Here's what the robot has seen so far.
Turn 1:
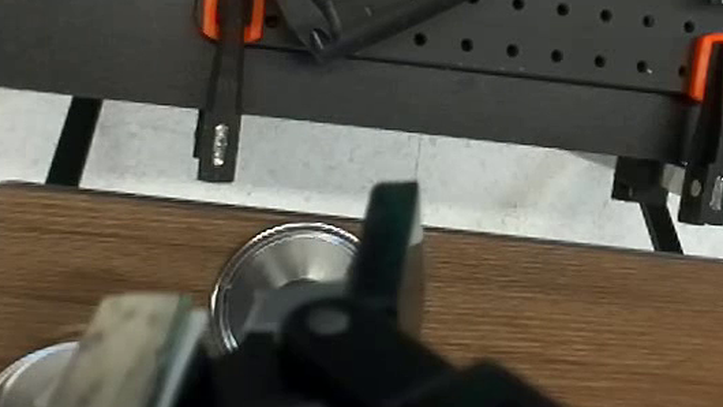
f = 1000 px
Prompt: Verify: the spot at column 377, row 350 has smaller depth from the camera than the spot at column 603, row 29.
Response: Yes.

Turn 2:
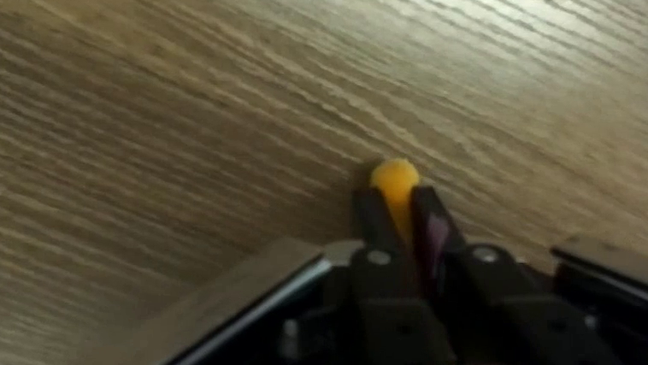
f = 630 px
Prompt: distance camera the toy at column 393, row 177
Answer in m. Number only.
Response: 0.176

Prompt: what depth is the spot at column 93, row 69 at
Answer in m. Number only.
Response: 0.168

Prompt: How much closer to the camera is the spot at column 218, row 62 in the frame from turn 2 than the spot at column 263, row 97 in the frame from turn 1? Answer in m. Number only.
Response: 0.373

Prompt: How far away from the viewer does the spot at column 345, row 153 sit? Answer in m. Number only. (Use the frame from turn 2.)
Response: 0.187

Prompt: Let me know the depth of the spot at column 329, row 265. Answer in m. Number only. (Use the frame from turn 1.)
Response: 0.587

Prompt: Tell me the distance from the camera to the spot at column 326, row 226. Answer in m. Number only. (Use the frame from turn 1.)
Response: 0.591

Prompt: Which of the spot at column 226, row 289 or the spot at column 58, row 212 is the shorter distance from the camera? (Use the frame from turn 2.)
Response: spot at column 226, row 289

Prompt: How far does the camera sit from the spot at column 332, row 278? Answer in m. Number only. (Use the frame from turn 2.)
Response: 0.127

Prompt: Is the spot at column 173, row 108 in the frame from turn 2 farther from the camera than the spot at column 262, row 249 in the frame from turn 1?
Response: No.

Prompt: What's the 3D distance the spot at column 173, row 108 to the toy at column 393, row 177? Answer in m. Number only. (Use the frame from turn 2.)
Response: 0.065

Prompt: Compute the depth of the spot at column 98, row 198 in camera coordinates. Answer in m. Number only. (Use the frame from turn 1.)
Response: 0.576

